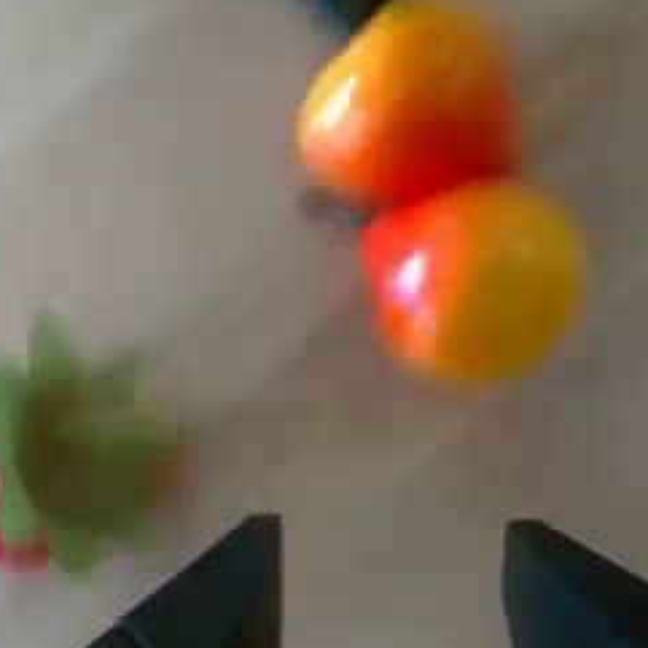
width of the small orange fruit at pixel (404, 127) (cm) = 3.3
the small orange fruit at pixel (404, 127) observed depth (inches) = 5.0
